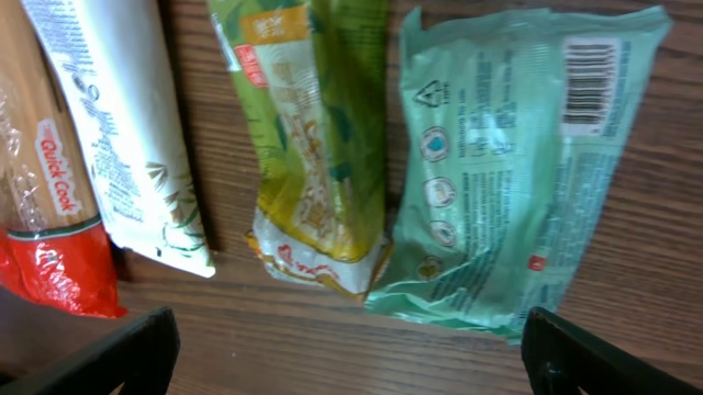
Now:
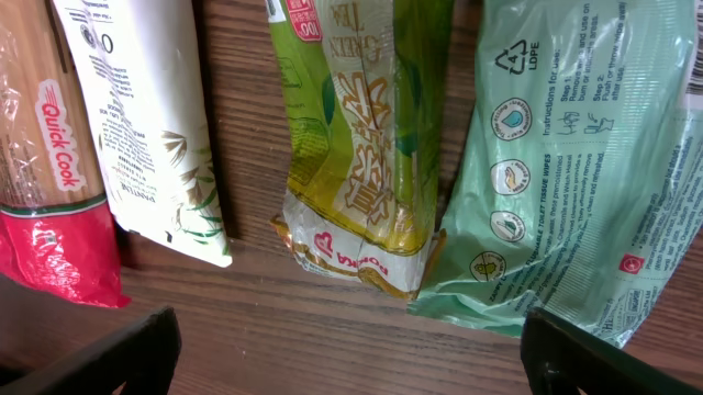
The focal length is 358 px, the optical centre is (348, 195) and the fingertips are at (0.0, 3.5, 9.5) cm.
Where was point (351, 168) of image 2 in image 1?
[305, 190]
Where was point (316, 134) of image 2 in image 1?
[278, 159]
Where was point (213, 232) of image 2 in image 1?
[196, 246]
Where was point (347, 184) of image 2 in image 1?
[302, 203]
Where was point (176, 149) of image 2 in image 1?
[158, 176]
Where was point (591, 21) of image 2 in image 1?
[486, 65]
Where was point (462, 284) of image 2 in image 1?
[408, 285]
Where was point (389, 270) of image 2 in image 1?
[339, 275]
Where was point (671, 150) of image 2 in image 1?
[556, 169]
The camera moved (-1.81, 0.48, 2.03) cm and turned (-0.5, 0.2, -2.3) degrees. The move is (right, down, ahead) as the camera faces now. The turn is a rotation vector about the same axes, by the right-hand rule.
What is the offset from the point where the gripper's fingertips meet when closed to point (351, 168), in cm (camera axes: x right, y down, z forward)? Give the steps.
In image 1: (305, 190)
Lens distortion: small
With the camera's turn undone = (305, 190) rotated by (0.5, -0.2, 2.3) degrees = (304, 185)
Parallax in x = 304 - 351 = -47 px
Pixels from centre = 304 - 348 = -44 px
Depth = (focal length * move right - pixels from centre * move ahead) / parallax = (358 * (-1.81) - (-44) * 2.03) / (-47) = (-647.98 - (-89.32)) / (-47) = -558.66 / (-47) = 11.9 cm
Right of the camera = (x - centre x) * depth / focal length = (351 - 348) * 11.9 / 358 = 0.1 cm
Down from the camera = (y - centre y) * depth / focal length = (168 - 195) * 11.9 / 358 = -0.9 cm
Offset = (right, down, depth) - fingertips = (0.1, -0.9, 11.9) - (0.0, 3.5, 9.5) = (0.1, -4.4, 2.4) cm
Between the fingers? no
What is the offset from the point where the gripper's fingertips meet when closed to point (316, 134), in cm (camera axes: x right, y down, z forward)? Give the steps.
In image 1: (278, 159)
Lens distortion: small
With the camera's turn undone = (278, 159) rotated by (0.5, -0.2, 2.3) degrees = (278, 153)
Parallax in x = 278 - 316 = -38 px
Pixels from centre = 278 - 348 = -70 px
Depth = (focal length * move right - pixels from centre * move ahead) / parallax = (358 * (-1.81) - (-70) * 2.03) / (-38) = (-647.98 - (-142.1)) / (-38) = -505.88 / (-38) = 13.3 cm
Right of the camera = (x - centre x) * depth / focal length = (316 - 348) * 13.3 / 358 = -1.2 cm
Down from the camera = (y - centre y) * depth / focal length = (134 - 195) * 13.3 / 358 = -2.3 cm
Offset = (right, down, depth) - fingertips = (-1.2, -2.3, 13.3) - (0.0, 3.5, 9.5) = (-1.2, -5.8, 3.8) cm
Between the fingers? no
